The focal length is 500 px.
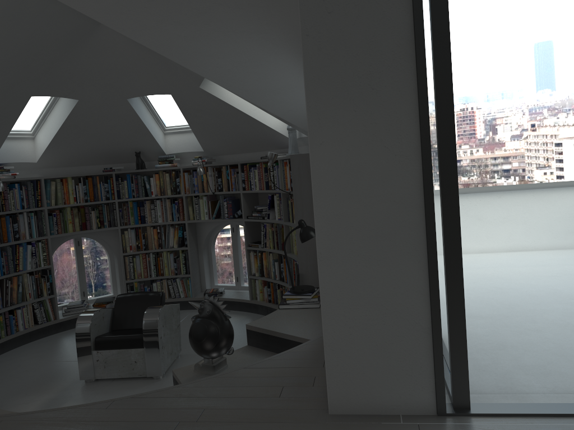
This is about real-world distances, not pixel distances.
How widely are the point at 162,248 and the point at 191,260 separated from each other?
45 cm

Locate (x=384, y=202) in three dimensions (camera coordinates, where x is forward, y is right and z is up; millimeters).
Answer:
(2357, 464, -14)

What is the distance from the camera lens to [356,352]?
8.00ft

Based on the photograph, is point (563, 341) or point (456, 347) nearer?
point (456, 347)

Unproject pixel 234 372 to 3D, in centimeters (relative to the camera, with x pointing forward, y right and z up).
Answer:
(310, -33, -107)

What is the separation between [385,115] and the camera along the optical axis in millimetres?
2324

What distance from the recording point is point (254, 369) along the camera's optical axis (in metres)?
3.11

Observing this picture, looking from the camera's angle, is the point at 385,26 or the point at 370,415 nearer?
the point at 385,26

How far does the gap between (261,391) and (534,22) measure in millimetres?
17197

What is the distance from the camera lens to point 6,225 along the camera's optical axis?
6.05 m

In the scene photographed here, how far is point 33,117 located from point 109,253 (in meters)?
14.3

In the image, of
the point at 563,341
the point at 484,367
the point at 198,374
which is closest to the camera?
the point at 484,367

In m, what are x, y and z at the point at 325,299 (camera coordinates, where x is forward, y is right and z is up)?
(2.44, 0.19, -0.49)

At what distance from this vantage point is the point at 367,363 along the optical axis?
2432 millimetres

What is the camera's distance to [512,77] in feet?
55.0

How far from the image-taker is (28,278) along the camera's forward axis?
6272 millimetres

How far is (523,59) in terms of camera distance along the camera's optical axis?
16.5 m

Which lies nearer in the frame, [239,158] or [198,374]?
[198,374]

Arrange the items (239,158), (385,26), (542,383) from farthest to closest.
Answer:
1. (239,158)
2. (542,383)
3. (385,26)

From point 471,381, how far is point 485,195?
147 inches

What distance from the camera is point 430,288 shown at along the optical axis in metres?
2.34

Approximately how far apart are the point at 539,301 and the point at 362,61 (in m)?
2.82

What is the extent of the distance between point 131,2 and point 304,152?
3352mm
